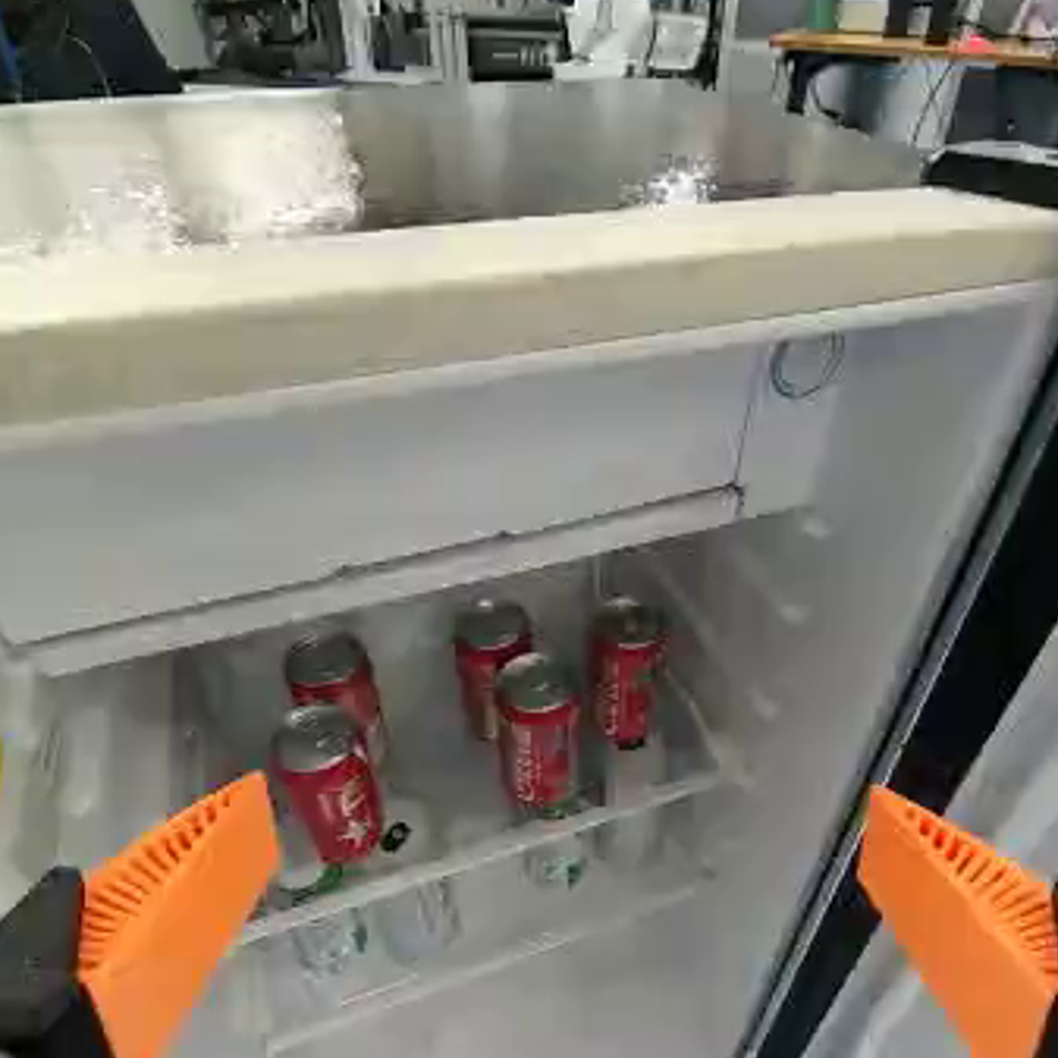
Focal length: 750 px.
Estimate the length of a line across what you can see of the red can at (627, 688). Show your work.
Real size ≈ 11.9 cm
Endpoints: (627, 598), (627, 745)
Size in pixels = 745 - 598 = 147 px
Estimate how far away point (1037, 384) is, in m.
0.286
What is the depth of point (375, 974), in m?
0.604
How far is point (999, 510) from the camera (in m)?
0.317
